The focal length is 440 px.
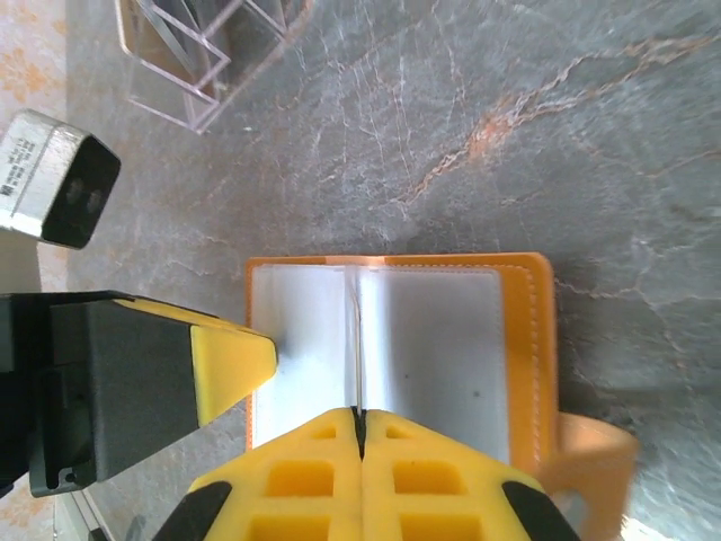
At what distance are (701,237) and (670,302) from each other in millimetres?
16

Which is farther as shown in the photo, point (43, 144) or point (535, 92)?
point (43, 144)

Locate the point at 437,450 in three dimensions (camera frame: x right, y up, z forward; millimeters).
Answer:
(12, -30, 72)

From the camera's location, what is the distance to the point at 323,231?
18.7 cm

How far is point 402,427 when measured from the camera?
0.265 ft

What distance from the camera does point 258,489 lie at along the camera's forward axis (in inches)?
2.48

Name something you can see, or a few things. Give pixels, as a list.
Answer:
- clear plastic stand [192, 56]

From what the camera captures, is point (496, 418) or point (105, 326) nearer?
point (496, 418)

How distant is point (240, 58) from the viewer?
9.02 inches

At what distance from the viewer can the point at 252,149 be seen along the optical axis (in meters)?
0.22

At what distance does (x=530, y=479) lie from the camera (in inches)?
2.49

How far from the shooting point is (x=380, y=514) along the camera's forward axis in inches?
2.18

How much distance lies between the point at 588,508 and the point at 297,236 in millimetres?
146

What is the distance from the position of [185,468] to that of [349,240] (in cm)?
22.4

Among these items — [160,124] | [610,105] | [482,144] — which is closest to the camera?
[610,105]

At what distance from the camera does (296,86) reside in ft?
0.65

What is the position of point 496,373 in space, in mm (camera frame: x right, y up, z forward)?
(35, -29, 118)

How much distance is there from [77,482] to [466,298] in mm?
139
